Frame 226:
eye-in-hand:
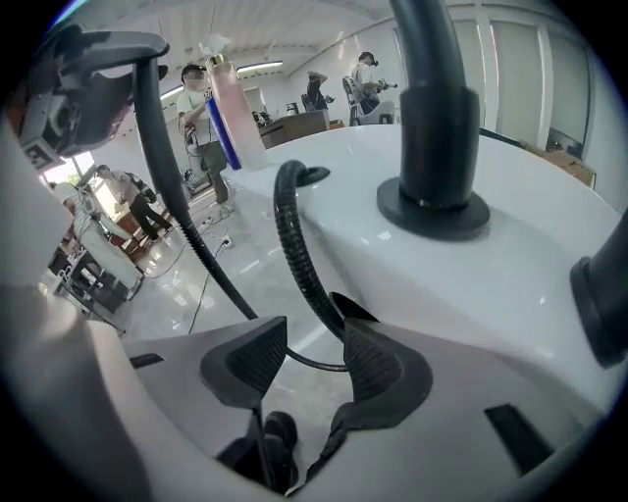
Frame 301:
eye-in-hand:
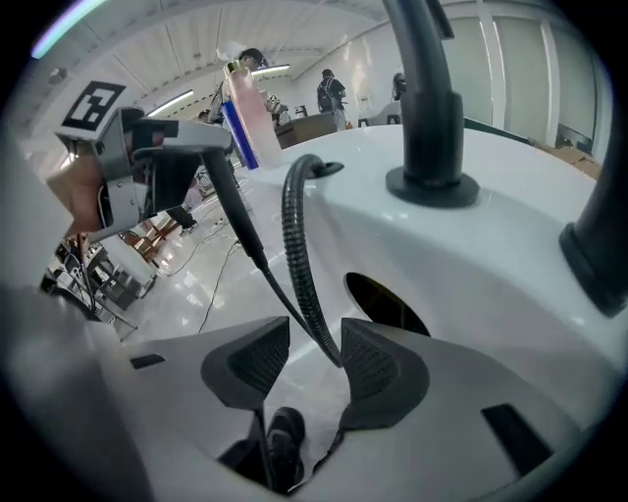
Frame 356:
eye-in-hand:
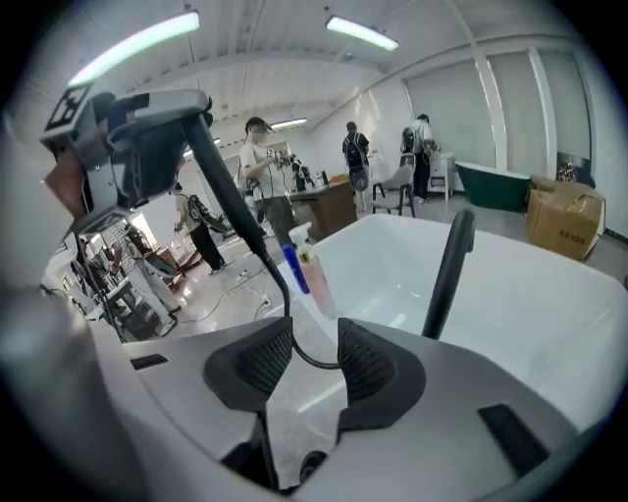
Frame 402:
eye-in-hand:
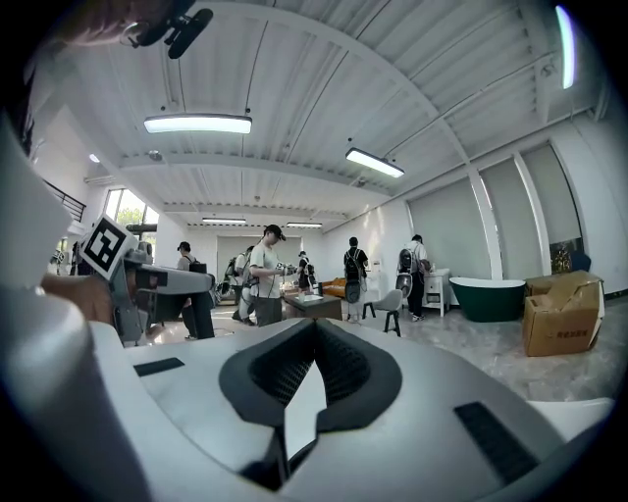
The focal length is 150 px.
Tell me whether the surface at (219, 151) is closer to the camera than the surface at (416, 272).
Yes.
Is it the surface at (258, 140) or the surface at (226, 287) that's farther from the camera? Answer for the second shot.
The surface at (226, 287).
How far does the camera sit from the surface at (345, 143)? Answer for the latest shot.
197 centimetres.
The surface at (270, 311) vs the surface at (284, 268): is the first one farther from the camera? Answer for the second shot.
No.
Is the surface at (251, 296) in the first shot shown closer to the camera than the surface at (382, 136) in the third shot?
Yes.
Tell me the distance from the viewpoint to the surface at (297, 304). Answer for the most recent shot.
169 centimetres.
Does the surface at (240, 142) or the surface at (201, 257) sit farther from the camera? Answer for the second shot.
The surface at (201, 257).
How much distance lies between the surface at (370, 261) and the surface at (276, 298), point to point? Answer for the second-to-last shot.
97 centimetres.
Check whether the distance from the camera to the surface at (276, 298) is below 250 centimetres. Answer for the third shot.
Yes.
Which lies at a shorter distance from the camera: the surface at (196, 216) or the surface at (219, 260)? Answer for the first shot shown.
The surface at (219, 260).
